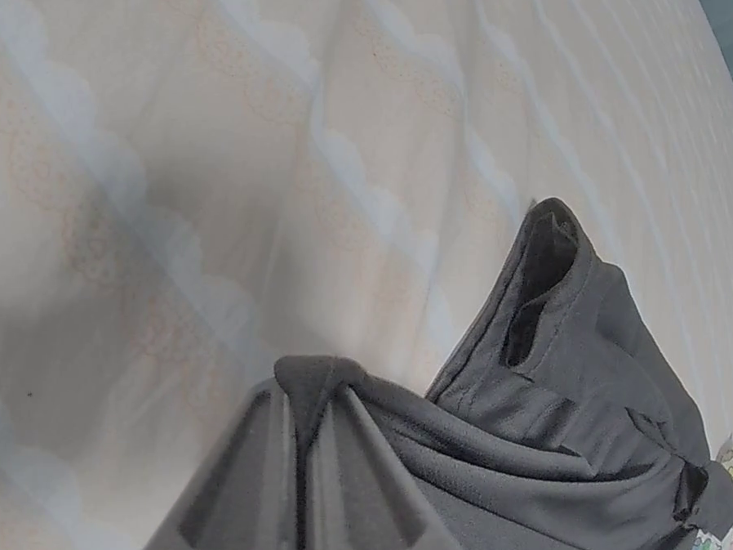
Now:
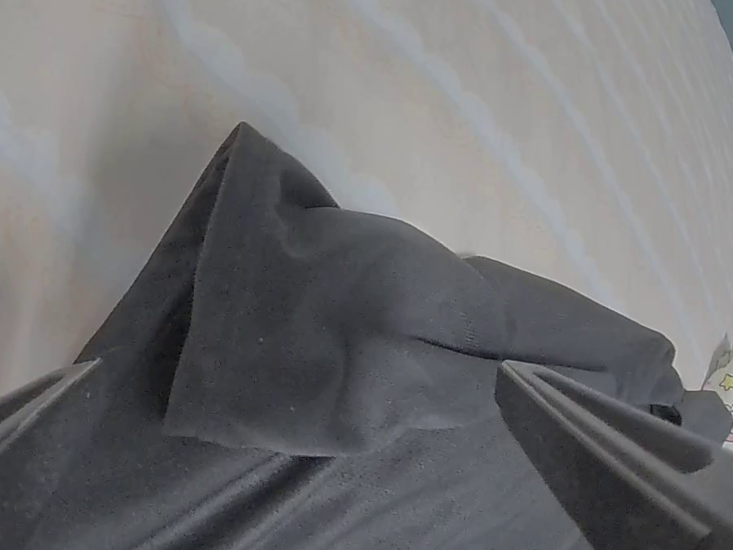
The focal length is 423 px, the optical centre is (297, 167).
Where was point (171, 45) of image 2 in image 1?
[457, 141]
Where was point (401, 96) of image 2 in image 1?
[568, 201]
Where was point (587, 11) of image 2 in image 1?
[665, 142]
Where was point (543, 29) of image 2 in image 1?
[640, 157]
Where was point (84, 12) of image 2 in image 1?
[409, 103]
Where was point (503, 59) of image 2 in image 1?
[618, 179]
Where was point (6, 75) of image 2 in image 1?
[362, 140]
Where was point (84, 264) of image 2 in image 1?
[404, 297]
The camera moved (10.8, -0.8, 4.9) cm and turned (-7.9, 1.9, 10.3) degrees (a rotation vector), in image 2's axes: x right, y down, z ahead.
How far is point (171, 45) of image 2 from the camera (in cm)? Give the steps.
Match in image 1: (457, 141)
Lens distortion: small
Corrected for the turn = (457, 141) rotated by (7.9, -1.9, -10.3) degrees = (432, 55)
Disparity in x = 432 − 171 = 261 px
Pixels from centre = 432 − 297 = 135 px
Depth = (focal length × move right − pixels from centre × move ahead) / disparity = (423 × 10.8 − 135 × 4.9) / 261 = (4568.4 − 661.5) / 261 = 3906.9 / 261 = 15.0 cm
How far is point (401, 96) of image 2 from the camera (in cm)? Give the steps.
Match in image 1: (568, 201)
Lens distortion: too large to triangulate
Depth by eye ≈ 18.5 cm
